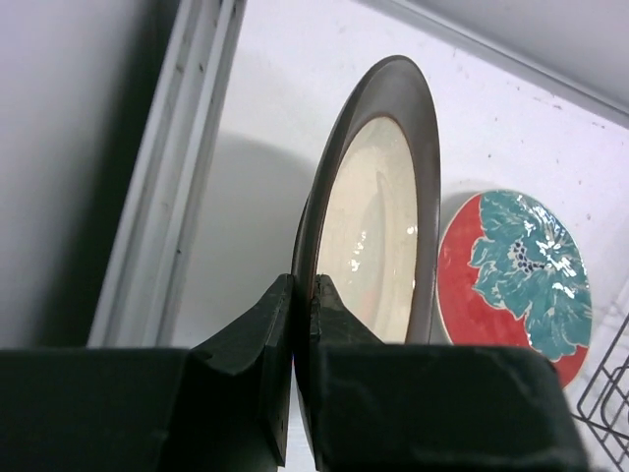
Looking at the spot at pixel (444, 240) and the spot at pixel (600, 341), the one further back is the spot at pixel (600, 341).
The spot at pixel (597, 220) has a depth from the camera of 19.0in.
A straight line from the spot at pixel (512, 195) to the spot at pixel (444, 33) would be 8.2in long.
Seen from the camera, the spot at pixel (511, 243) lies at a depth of 16.1in.
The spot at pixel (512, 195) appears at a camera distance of 16.1in.
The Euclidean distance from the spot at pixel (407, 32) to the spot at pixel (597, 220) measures 13.1in.
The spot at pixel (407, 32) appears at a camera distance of 16.6in.
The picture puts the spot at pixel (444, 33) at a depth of 17.7in.
